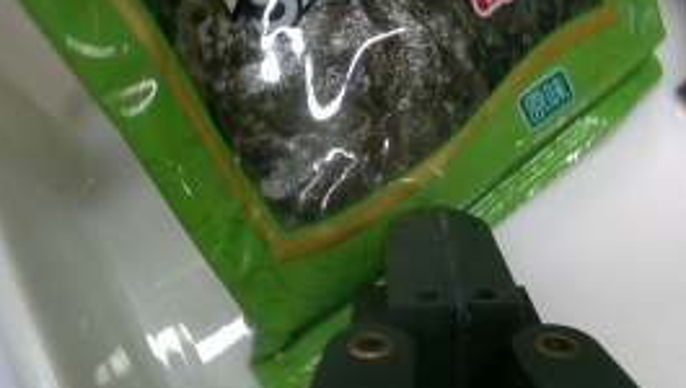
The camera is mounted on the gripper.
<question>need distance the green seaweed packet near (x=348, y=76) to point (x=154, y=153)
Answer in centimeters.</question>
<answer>3.4 cm</answer>
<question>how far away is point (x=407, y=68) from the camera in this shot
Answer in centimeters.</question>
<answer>9.8 cm</answer>
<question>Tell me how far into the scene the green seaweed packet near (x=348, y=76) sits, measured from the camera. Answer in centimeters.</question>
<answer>9.6 cm</answer>
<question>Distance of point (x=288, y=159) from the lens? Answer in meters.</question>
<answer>0.095 m</answer>
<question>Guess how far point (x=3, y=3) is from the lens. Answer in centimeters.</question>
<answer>9.6 cm</answer>
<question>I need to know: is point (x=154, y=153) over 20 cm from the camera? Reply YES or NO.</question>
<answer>NO</answer>
